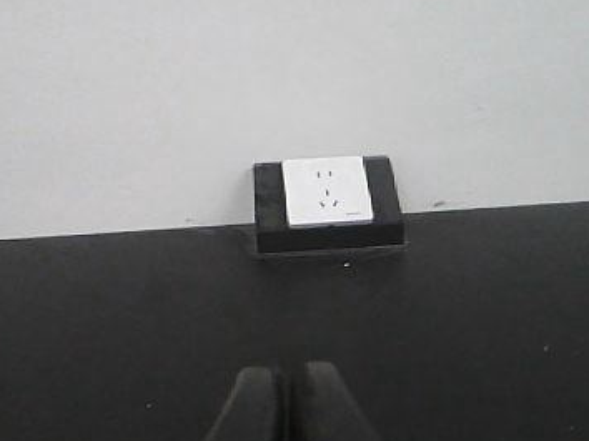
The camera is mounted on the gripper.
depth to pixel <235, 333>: 0.66 meters
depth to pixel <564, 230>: 0.83 meters
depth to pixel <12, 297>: 0.73 meters
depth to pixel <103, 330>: 0.67 meters
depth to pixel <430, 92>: 0.85 meters
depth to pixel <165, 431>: 0.54 meters
